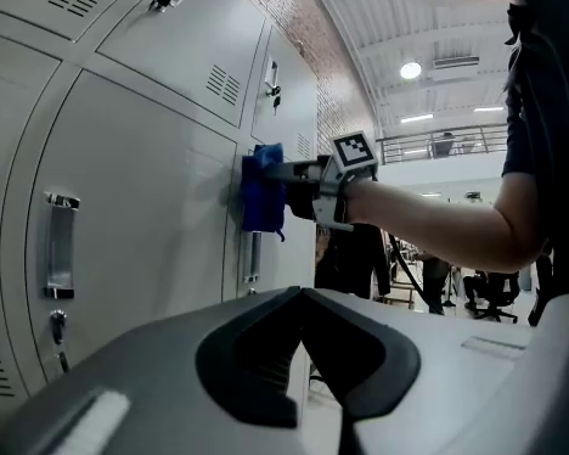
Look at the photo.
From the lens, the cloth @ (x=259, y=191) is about 31.0 cm away.
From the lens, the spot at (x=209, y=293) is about 27.6 cm away.
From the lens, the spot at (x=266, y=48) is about 34.7 cm away.
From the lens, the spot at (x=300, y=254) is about 48.3 cm away.
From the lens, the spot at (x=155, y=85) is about 18.1 cm away.
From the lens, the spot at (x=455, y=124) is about 342.1 cm away.
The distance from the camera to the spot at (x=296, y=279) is 46.8 cm.
